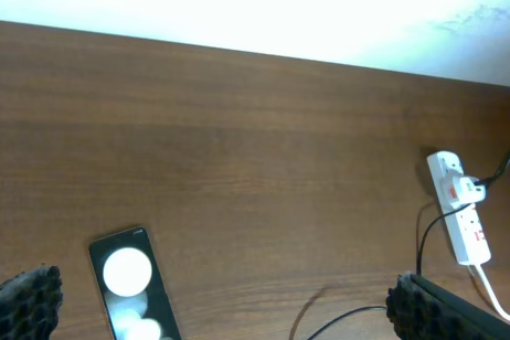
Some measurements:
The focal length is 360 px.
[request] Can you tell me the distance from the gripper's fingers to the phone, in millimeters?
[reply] 371
